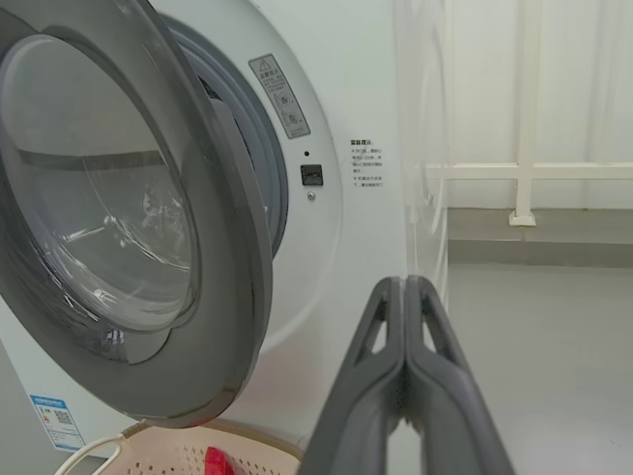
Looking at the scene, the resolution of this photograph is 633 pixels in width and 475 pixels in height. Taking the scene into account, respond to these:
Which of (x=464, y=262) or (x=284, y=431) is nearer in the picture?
(x=284, y=431)

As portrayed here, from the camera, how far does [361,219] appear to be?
0.461m

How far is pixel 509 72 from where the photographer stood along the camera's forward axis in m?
1.158

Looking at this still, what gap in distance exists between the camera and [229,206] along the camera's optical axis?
341mm

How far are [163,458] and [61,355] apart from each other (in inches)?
7.37

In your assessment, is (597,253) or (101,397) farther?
(597,253)

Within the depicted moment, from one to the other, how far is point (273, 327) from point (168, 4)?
35.1 centimetres

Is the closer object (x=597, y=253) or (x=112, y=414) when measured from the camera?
(x=112, y=414)

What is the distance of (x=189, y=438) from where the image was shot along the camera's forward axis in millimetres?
645

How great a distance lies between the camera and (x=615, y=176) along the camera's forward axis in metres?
1.124

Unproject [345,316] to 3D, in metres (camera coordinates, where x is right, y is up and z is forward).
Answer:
(0.029, -0.084, 0.511)

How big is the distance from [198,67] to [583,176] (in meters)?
1.045

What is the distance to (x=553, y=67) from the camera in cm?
114.4

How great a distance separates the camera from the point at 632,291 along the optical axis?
1.005m

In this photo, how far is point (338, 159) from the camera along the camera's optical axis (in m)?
0.444

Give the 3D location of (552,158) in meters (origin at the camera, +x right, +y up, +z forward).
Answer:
(0.650, 0.220, 1.236)

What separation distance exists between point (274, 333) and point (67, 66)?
13.76 inches

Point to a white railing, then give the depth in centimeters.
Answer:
(529, 57), 106.7 centimeters
